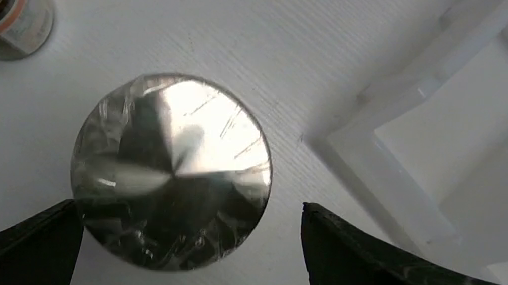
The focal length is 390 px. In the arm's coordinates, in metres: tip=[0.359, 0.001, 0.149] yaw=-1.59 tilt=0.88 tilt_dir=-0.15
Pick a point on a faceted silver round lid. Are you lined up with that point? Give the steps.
Faceted silver round lid: pixel (172, 164)
Where the gripper would land, going straight down: (189, 209)
Gap right in the picture ≈ -0.008 m
Gap up in the picture ≈ 0.017 m
Picture right, in the arm's axes = (cos(yaw), sin(yaw)) = (cos(-1.59), sin(-1.59)) = (-0.019, -1.000)
Picture up, in the arm's axes = (-sin(yaw), cos(yaw)) = (1.000, -0.019)
Move = gap right × picture right + gap up × picture up = -0.008 × (-0.019, -1.000) + 0.017 × (1.000, -0.019) = (0.017, 0.008) m
New position = tip + move = (0.359, 0.001) + (0.017, 0.008) = (0.376, 0.009) m
Length of the move = √(0.017² + 0.008²) = 0.019 m
Lined up (within 0.02 m)? 0.019 < 0.02, so yes
